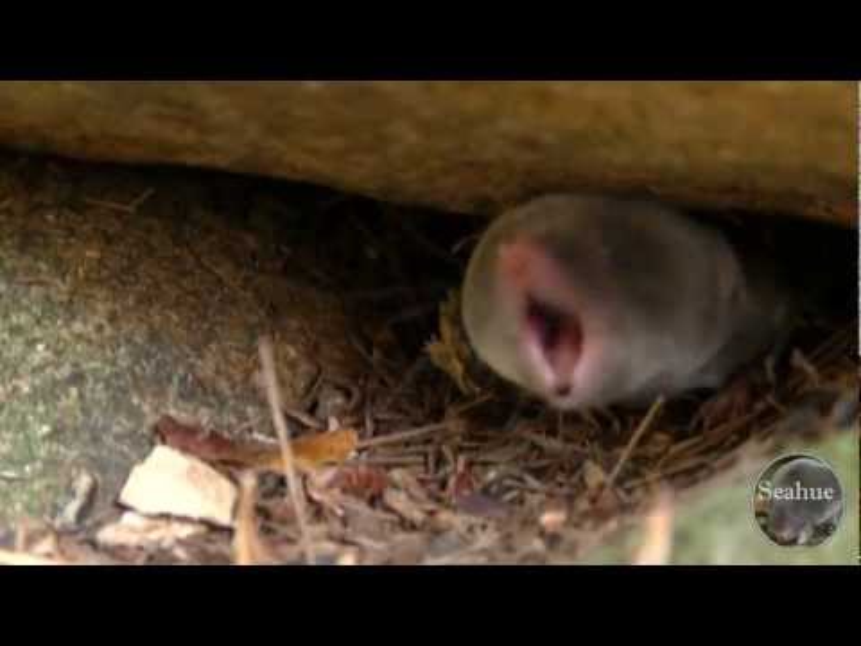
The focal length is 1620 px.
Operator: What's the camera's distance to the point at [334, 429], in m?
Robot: The camera is 0.242 m from the point at [334, 429].
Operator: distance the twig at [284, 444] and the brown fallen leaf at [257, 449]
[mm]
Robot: It comes to 36 mm.
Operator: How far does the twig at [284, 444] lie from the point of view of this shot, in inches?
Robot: The twig at [284, 444] sits about 7.9 in away.
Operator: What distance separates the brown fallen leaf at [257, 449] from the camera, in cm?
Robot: It's roughly 23.5 cm from the lens.
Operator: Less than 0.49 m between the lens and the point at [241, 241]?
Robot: yes
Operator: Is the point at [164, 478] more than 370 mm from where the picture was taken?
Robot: no
